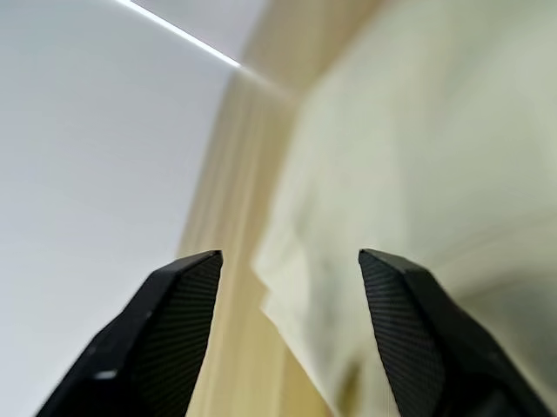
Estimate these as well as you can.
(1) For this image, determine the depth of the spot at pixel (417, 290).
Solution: About 6.4 cm.
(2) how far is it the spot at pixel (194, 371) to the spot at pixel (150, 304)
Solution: Around 2.8 cm, point to point.
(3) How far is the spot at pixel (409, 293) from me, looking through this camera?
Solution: 6.5 cm from the camera.
